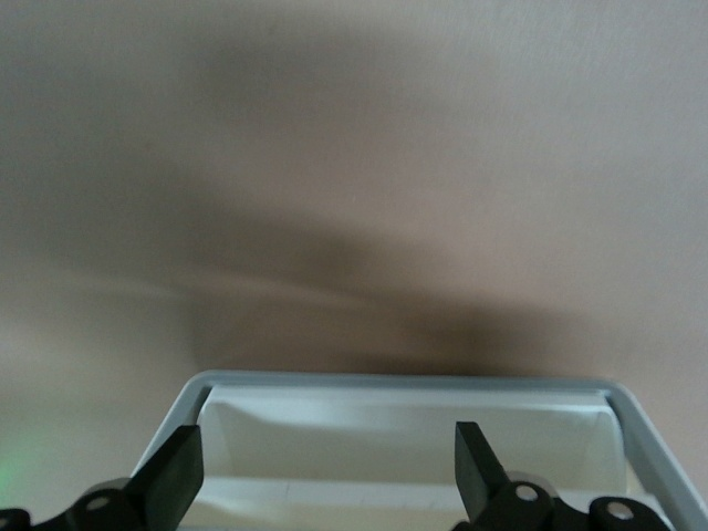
### Is the surface at x=347, y=237 nearer the camera than the surface at x=199, y=401 is? Write 1 for yes and 0 for no.
1

### Could you figure out which of the surface at x=84, y=18 and the surface at x=344, y=285 is farther away?
I think the surface at x=344, y=285.

### Depth estimate for the surface at x=221, y=208, please. (in cm)
23.1 cm from the camera.

### How far is the surface at x=189, y=121 from me, looking through this camera (cm)?
Roughly 20.8 cm.

### Report the point-to-point distance between the surface at x=84, y=18 and the surface at x=189, y=121. (in cm)
Around 5.8 cm.

### The surface at x=13, y=188: more than 10 cm from the lens or not? Write 1 for yes and 0 for no.
1

